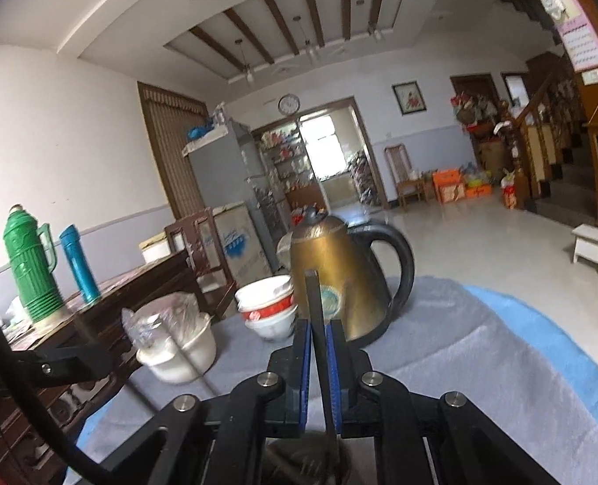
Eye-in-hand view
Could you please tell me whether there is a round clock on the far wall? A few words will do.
Yes, there is one.

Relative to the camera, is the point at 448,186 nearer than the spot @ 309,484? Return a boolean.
False

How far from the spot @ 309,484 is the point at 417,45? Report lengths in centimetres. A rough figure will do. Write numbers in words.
Five hundred thirty-four centimetres

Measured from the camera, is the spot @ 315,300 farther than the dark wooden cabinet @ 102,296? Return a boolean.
False

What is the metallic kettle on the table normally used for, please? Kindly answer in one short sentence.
It is normally used for boiling water.

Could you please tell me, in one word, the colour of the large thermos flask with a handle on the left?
Green

